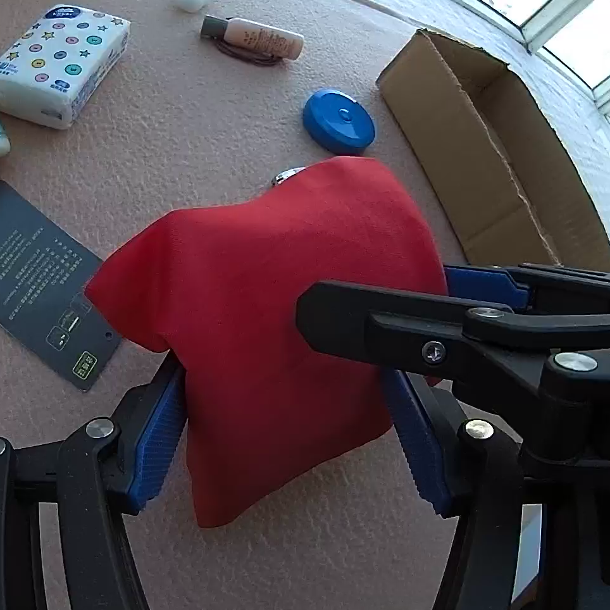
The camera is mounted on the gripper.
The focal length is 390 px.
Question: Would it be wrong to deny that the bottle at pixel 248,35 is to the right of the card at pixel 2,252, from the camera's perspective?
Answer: Yes.

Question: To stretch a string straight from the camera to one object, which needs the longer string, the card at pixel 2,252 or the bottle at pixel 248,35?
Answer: The bottle.

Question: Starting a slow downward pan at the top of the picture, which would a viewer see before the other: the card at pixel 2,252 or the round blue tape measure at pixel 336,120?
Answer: The round blue tape measure.

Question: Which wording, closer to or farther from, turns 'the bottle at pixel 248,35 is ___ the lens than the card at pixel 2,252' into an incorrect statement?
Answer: Closer to.

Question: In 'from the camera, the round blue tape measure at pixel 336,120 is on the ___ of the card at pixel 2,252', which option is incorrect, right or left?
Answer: Left.

